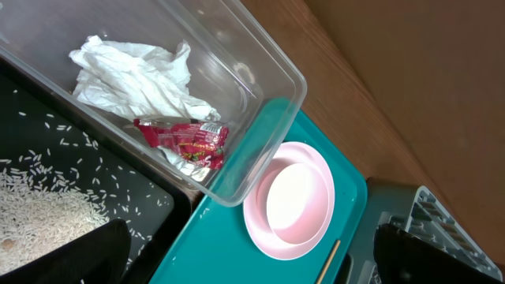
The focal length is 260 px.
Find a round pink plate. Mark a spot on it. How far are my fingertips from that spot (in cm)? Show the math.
Where the fingertips would meet: at (251, 233), depth ≈ 9.5 cm
Round pink plate: at (295, 152), depth ≈ 42.6 cm
Ahead = object depth − fingertip depth = 42.6 − 9.5 = 33.1 cm
Right of the fingertips ≈ 7.0 cm
Down from the fingertips ≈ -1.8 cm
Distance = √(ahead² + right² + down²) = √(33.1² + 7.0² + (-1.8)²) = 33.9 cm
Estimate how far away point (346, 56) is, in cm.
52.1
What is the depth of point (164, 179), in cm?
32.3
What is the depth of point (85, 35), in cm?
28.6
